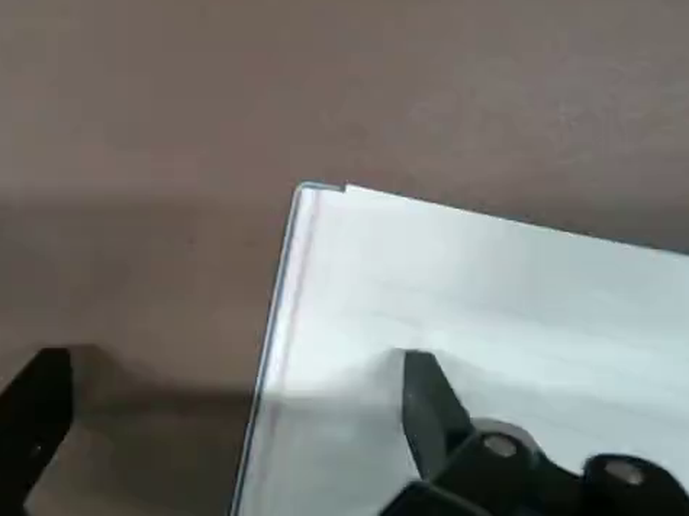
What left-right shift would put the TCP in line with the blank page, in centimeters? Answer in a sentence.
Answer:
The side offset from the fingertips to the blank page works out to 9 cm to the right.
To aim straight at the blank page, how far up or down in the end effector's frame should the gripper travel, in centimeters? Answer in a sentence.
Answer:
According to the wrist camera, the blank page sits relative to the claw's center line at 1 cm up.
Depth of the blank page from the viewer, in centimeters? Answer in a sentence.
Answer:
The blank page has a depth from the camera of 14 cm.
